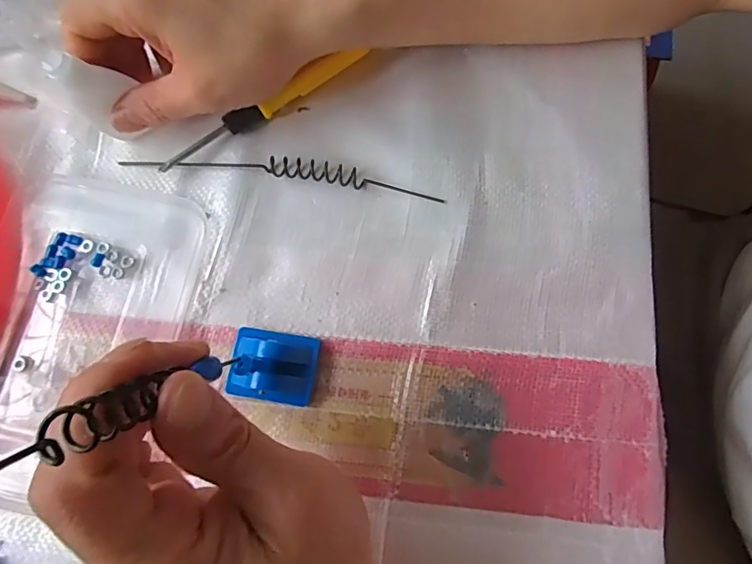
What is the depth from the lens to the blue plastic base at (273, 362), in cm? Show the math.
Edges: (232, 356), (318, 370)
Physical size across the line of sight ~ 4.4 cm
Apparent size = sqrt((318 - 232)**2 + (370 - 356)**2) = 87 px
Focal length ~ 500 px
Depth = focal length * physical size / apparent size = 500 * 4.4 / 87 = 25.3 cm
